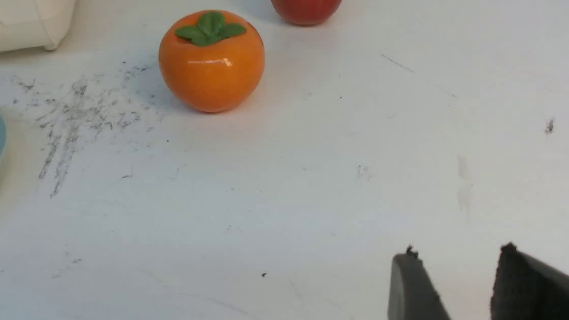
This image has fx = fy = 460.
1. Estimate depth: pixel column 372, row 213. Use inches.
Estimated at 11.5 inches.
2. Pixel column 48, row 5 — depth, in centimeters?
Depth: 40.9 centimeters.
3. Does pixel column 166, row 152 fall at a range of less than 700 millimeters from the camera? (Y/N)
Y.
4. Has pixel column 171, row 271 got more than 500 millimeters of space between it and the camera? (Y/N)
N.
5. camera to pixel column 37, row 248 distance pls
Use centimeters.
Depth: 27.5 centimeters.
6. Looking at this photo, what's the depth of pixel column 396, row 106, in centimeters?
It's 38.2 centimeters away.
